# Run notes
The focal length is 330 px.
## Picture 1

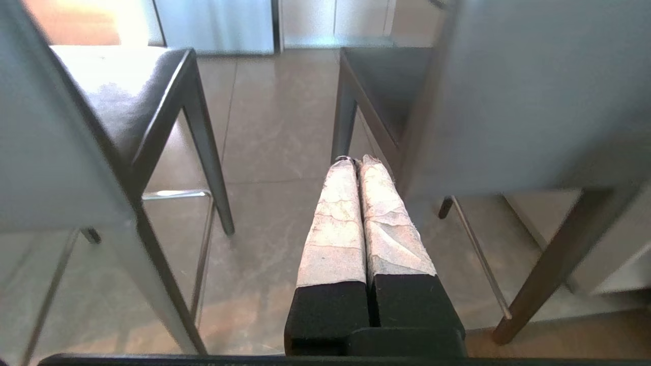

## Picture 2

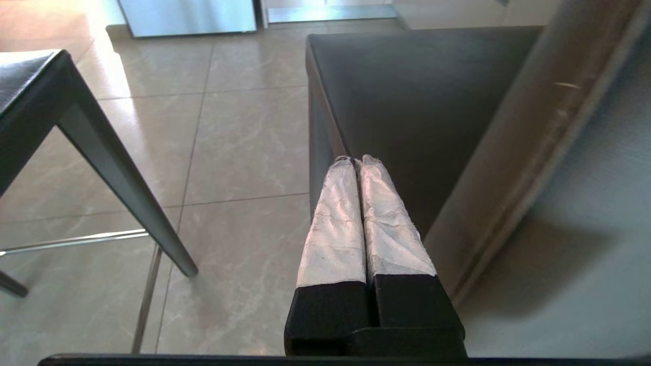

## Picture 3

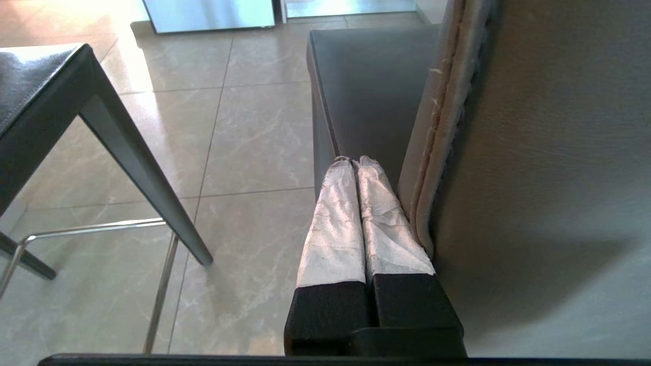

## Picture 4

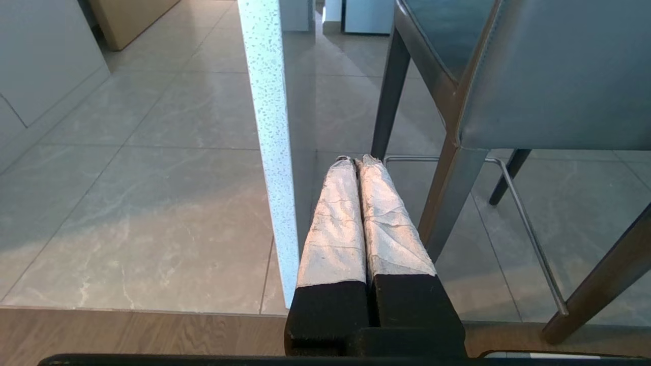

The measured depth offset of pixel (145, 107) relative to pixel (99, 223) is 450 mm.
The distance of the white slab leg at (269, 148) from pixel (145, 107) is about 1215 mm.
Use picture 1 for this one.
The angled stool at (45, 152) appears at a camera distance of 281 mm.
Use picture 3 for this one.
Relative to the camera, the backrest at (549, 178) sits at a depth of 80 mm.
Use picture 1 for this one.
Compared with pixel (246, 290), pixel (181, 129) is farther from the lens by 540 mm.
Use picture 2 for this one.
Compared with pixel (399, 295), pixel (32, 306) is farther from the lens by 675 mm.
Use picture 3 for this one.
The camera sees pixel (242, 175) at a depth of 1075 mm.
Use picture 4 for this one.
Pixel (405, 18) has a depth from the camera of 544 mm.
